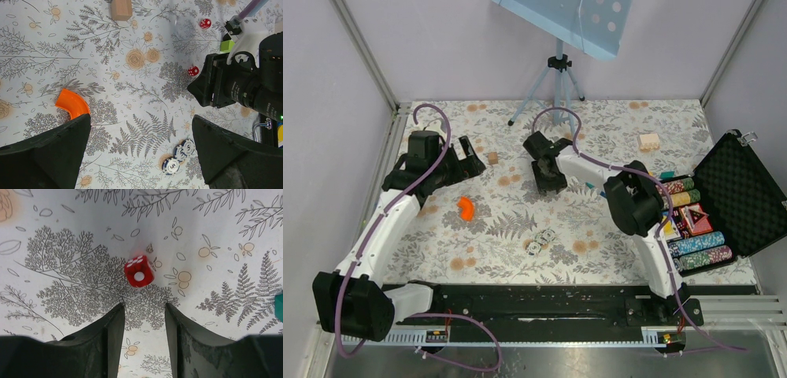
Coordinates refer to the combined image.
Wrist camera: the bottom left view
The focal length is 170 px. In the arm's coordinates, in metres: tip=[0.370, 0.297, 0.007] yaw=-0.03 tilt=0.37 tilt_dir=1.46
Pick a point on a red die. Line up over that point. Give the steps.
Red die: at (138, 270)
Going straight down, the gripper lands at: (144, 304)
Offset right in the image ≈ -0.003 m
Offset up in the image ≈ 0.040 m
Image right, in the arm's axes = (cos(yaw), sin(yaw)) = (cos(-0.03), sin(-0.03)) = (1.000, -0.030)
Image up, in the arm's axes = (-sin(yaw), cos(yaw)) = (0.030, 1.000)
Move = offset right × image right + offset up × image up = -0.003 × (1.000, -0.030) + 0.040 × (0.030, 1.000) = (-0.002, 0.040) m
New position = tip + move = (0.370, 0.297) + (-0.002, 0.040) = (0.368, 0.337) m
Length of the move = √((-0.002)² + 0.040²) = 0.040 m
Lined up before moving (within 0.02 m)? 0.040 ≥ 0.02, so no
